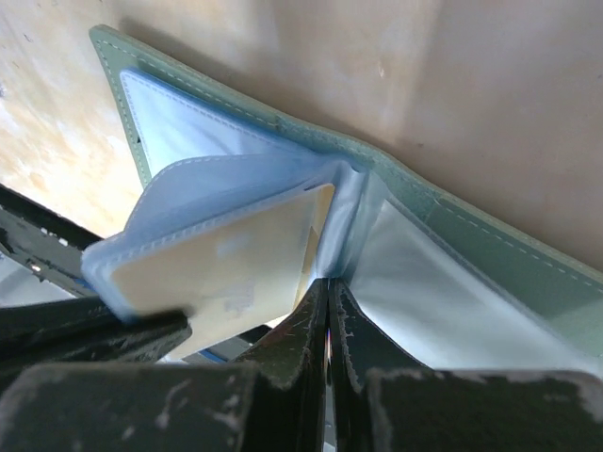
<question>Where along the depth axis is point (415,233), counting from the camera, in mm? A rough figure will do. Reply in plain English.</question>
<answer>I'd estimate 103mm.</answer>
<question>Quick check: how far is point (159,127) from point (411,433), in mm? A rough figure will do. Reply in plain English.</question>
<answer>I'd say 122mm.</answer>
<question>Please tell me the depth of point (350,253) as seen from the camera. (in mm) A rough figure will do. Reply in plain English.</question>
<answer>I'd say 123mm.</answer>
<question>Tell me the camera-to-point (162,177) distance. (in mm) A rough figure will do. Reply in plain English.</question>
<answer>That's 100mm.</answer>
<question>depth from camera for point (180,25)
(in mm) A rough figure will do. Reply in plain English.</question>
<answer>Estimated at 105mm.</answer>
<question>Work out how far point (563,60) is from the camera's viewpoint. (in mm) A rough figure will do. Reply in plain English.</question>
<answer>Roughly 64mm.</answer>
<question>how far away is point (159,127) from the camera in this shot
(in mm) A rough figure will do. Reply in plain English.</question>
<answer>It's about 130mm away.</answer>
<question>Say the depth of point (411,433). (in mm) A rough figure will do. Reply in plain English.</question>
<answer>Approximately 29mm.</answer>
